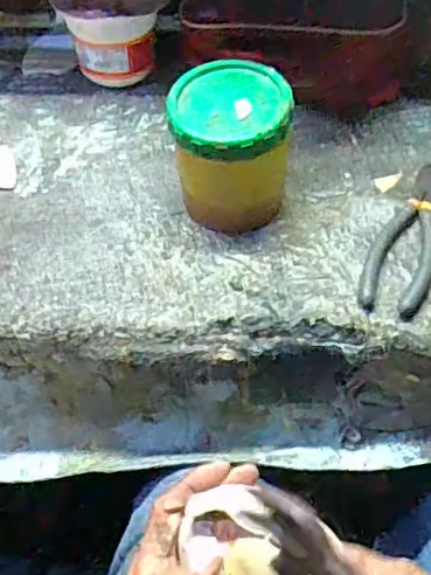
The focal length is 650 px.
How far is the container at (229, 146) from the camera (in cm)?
52.2
